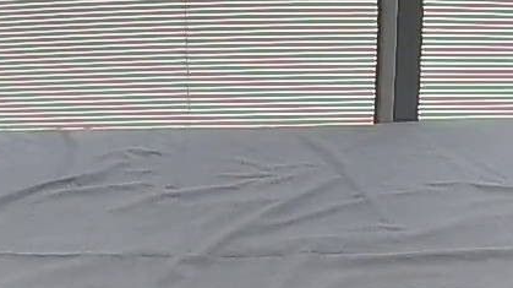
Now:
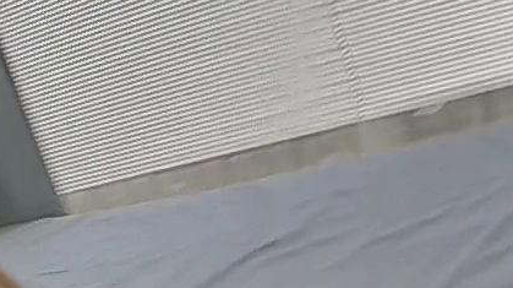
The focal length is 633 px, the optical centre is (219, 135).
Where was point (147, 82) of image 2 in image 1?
out of view
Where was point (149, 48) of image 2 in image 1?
out of view
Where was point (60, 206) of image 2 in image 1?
out of view
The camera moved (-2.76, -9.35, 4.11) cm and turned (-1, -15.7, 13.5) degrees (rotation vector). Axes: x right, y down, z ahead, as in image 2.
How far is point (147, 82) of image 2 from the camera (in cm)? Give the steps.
In image 1: out of view, so can't triangulate
Depth by eye ≈ 161.7 cm
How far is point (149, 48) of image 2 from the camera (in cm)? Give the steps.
In image 1: out of view, so can't triangulate
Depth by eye ≈ 159.3 cm
